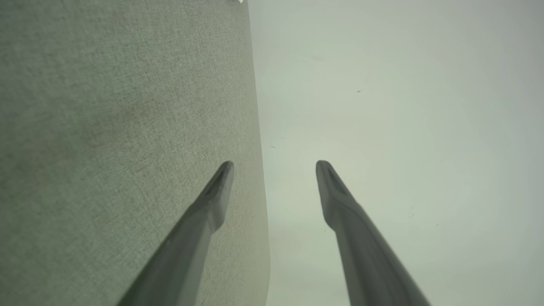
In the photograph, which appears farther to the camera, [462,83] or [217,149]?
[462,83]

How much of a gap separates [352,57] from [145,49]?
505 mm

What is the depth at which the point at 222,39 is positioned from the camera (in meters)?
0.241

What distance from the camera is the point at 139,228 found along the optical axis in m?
0.136

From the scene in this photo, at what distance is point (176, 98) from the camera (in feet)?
0.530

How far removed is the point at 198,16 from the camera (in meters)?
0.184

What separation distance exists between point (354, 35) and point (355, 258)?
0.561m

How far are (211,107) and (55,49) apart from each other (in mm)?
135

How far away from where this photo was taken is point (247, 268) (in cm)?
38.2

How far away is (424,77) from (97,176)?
63.6 centimetres

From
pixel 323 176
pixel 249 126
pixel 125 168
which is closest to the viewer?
pixel 323 176

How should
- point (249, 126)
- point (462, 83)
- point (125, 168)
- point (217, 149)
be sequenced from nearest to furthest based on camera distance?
point (125, 168)
point (217, 149)
point (249, 126)
point (462, 83)

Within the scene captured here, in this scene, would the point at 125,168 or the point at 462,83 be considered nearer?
the point at 125,168

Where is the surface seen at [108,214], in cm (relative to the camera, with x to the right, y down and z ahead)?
(-9.5, 3.1, 11.5)

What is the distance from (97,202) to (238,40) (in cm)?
28.2

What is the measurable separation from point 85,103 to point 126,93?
0.025 m

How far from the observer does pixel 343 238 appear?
7.3 cm

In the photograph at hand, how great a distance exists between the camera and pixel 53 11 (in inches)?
3.22

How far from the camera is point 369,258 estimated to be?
2.39 inches

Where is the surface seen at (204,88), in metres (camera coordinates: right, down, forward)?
(-0.067, -0.073, 0.201)

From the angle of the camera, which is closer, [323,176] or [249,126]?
[323,176]

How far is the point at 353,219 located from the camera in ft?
0.239

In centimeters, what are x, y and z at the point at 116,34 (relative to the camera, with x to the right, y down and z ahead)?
(-8.9, -7.3, 11.1)
